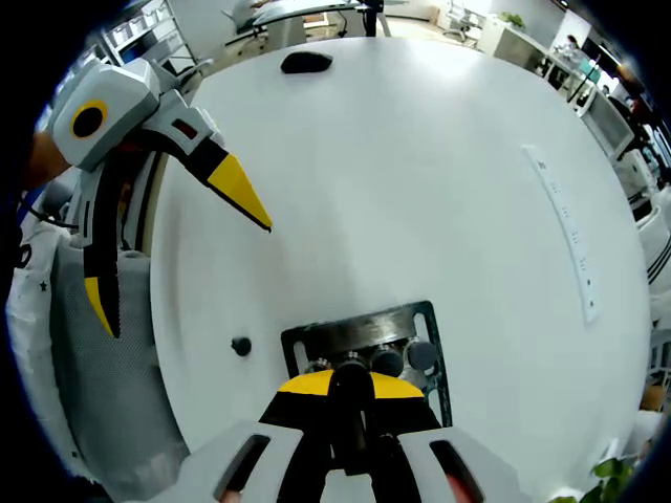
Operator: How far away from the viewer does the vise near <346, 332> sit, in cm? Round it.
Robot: 15 centimetres
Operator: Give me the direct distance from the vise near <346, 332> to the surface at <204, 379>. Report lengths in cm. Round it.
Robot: 17 centimetres
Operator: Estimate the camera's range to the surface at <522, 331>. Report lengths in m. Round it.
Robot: 0.18 metres
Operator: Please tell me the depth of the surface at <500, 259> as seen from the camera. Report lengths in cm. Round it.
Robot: 20 centimetres
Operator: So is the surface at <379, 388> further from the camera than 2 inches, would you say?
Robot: yes
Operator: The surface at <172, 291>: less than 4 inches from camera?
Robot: no
